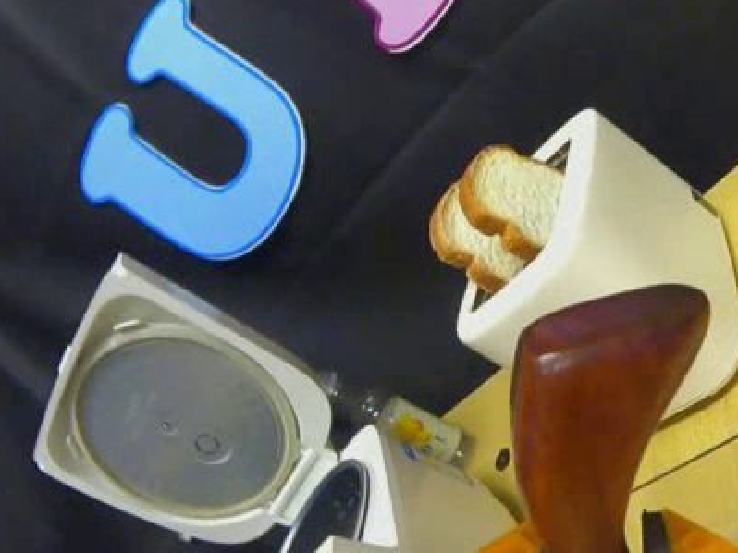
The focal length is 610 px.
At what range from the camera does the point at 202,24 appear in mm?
648

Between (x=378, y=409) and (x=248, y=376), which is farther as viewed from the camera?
(x=378, y=409)

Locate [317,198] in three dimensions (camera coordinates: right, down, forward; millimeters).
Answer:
(-67, -105, 723)

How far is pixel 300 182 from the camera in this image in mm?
719

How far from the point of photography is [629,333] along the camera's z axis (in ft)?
0.286

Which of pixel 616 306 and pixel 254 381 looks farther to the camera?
pixel 254 381

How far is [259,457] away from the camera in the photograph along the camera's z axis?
1.772 feet

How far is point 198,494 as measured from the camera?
531 millimetres

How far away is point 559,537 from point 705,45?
571 mm

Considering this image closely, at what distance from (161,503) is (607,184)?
496mm

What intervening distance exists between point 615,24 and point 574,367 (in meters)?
0.545

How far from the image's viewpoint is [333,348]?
2.797 ft

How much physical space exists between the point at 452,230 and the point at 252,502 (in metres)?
0.385

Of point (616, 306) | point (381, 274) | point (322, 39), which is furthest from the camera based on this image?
point (381, 274)

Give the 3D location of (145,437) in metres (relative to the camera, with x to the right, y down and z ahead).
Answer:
(-0.215, 0.157, 0.493)

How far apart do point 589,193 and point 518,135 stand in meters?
0.311

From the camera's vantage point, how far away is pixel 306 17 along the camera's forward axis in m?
0.605

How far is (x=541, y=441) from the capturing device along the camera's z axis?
0.094 meters

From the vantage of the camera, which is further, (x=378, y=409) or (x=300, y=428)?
(x=378, y=409)

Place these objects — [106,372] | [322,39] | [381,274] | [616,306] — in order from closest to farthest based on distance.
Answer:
[616,306] < [106,372] < [322,39] < [381,274]

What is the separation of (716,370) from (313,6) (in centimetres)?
56.9

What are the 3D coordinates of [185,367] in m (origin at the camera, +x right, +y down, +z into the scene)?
(-0.160, 0.084, 0.482)

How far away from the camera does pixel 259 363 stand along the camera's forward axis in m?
0.483
